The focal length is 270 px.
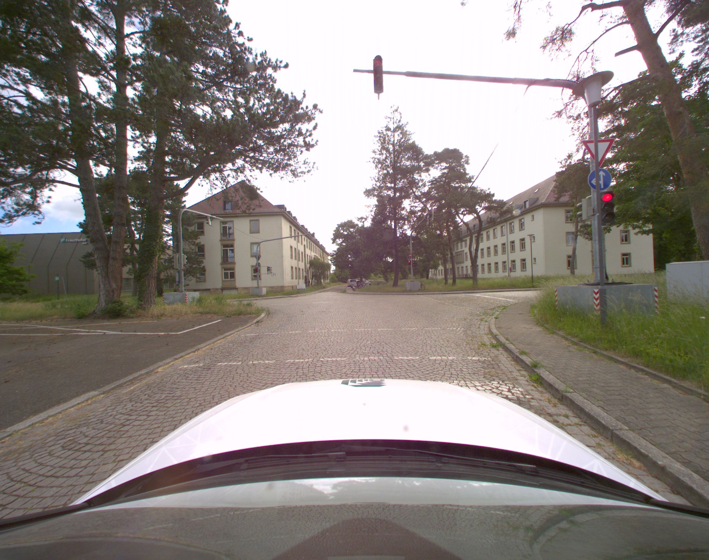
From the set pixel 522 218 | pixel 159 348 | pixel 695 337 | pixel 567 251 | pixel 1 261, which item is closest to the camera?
pixel 695 337

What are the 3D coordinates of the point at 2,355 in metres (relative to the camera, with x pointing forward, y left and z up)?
(6.23, 8.39, -1.78)

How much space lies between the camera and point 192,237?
34348mm

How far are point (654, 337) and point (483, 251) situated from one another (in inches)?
2407

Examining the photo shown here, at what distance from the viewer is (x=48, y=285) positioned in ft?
130

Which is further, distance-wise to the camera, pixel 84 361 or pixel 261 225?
pixel 261 225

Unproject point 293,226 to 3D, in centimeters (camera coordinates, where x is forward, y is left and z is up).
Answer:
(4761, 1178, 917)

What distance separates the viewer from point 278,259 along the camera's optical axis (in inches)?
1578

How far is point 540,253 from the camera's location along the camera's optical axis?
4188 centimetres

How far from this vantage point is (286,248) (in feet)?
138

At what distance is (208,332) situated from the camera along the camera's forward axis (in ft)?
28.8

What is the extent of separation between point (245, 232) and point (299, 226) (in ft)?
38.2

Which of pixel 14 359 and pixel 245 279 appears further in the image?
pixel 245 279

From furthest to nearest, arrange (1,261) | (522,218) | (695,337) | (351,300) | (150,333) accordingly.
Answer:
(522,218) > (1,261) > (351,300) > (150,333) > (695,337)

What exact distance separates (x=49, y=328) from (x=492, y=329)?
15.4m

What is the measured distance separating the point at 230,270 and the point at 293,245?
11.1 meters

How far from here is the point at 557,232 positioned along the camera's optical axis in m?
40.5

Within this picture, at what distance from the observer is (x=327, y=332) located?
7974mm

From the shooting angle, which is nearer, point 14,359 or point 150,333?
point 14,359

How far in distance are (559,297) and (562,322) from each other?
4.25 ft

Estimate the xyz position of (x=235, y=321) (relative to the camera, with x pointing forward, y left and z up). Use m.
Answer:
(10.85, 5.08, -1.73)

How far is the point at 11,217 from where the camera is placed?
1349 cm

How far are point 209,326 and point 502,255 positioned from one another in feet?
180
